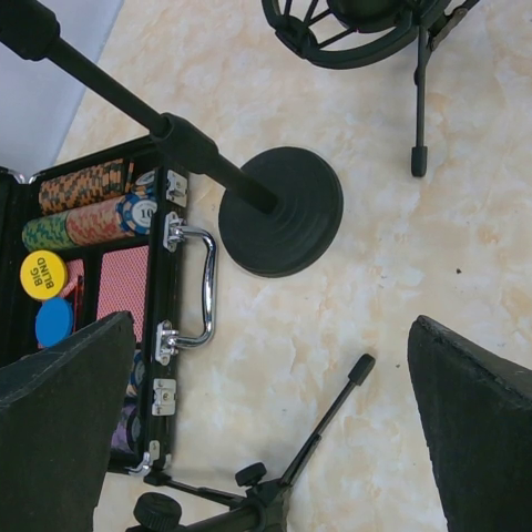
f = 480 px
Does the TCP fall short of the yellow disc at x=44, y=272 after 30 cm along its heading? No.
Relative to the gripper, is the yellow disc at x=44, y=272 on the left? Yes.
